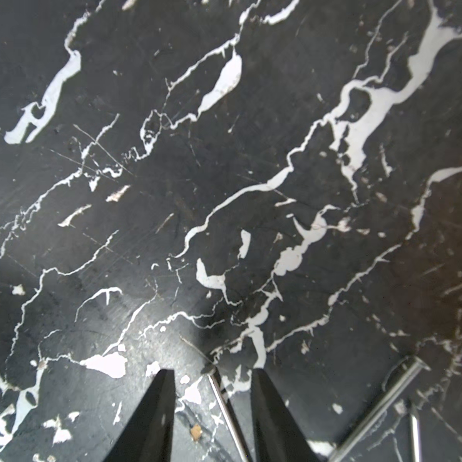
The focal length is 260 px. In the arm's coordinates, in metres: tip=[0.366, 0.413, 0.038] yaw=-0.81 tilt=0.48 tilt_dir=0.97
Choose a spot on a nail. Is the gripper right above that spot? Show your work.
Nail: pixel (225, 409)
Spot straight below the gripper: (219, 354)
Error right in the picture ≈ 0.003 m
Error up in the picture ≈ -0.023 m
Picture right, in the arm's axes = (cos(yaw), sin(yaw)) = (cos(-0.81), sin(-0.81)) = (0.689, -0.724)
Picture up, in the arm's axes = (-sin(yaw), cos(yaw)) = (0.724, 0.689)
Move = error right × picture right + error up × picture up = 0.003 × (0.689, -0.724) + (-0.023) × (0.724, 0.689) = (-0.015, -0.018) m
New position = tip + move = (0.366, 0.413) + (-0.015, -0.018) = (0.351, 0.395) m
Length of the move = √((-0.015)² + (-0.018)²) = 0.023 m
Lined up (within 0.02 m)? 0.023 ≥ 0.02, so no
